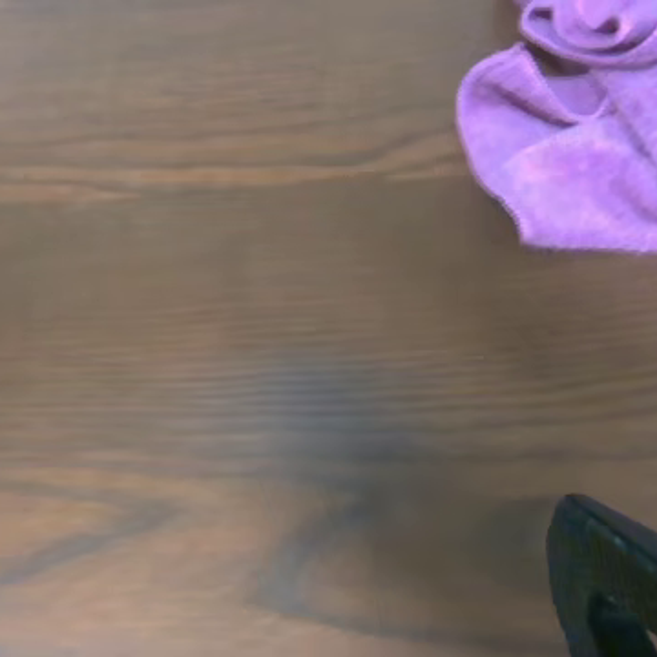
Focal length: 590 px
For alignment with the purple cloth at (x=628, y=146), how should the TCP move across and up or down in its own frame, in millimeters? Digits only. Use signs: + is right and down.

(190, -30)

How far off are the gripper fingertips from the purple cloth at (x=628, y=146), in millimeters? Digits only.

307

